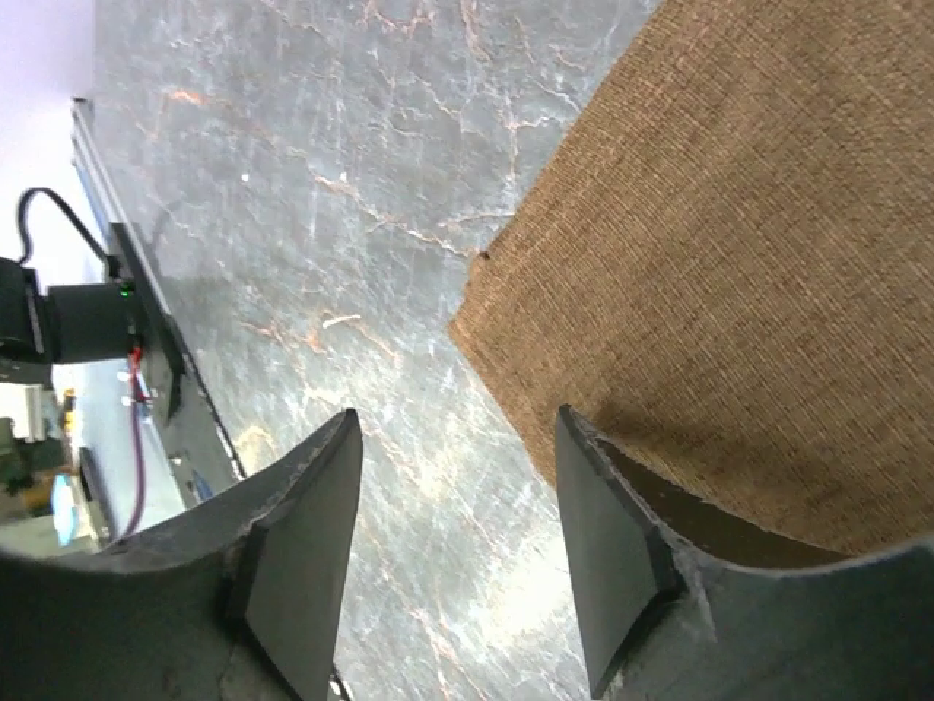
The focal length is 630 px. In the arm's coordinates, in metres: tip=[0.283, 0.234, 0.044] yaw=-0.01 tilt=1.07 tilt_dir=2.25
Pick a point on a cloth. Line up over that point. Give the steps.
Cloth: pixel (778, 278)
Spot straight below the gripper: (559, 401)
Gap right in the picture: about 0.057 m
Gap up in the picture: about 0.035 m
Picture right, in the arm's axes = (cos(yaw), sin(yaw)) = (cos(-0.01), sin(-0.01)) = (1.000, -0.010)
Picture up, in the arm's axes = (-sin(yaw), cos(yaw)) = (0.010, 1.000)
Move = gap right * picture right + gap up * picture up = 0.057 * (1.000, -0.010) + 0.035 * (0.010, 1.000) = (0.057, 0.034) m
Goal = tip + move = (0.283, 0.234) + (0.057, 0.034) = (0.340, 0.268) m
Length of the move = sqrt(0.057^2 + 0.034^2) = 0.066 m
Already lined up (within 0.02 m)? 0.066 >= 0.02, so no
